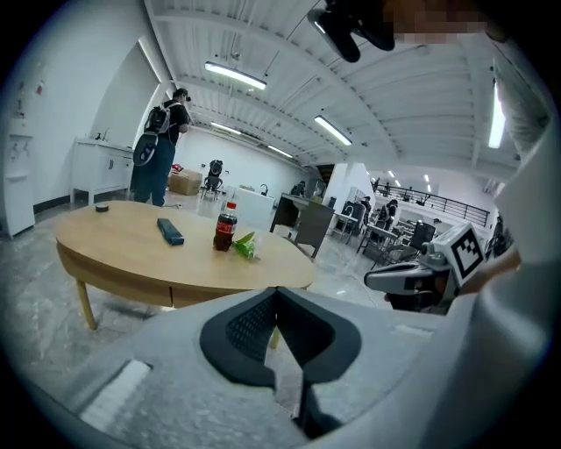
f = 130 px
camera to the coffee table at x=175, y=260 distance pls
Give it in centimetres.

29.1 centimetres

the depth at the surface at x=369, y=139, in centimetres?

268.4 centimetres

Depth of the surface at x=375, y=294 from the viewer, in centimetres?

129.4 centimetres

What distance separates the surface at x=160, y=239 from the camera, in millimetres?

333 millimetres

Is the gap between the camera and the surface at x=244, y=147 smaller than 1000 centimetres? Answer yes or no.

yes

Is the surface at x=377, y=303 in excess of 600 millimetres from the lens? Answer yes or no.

yes

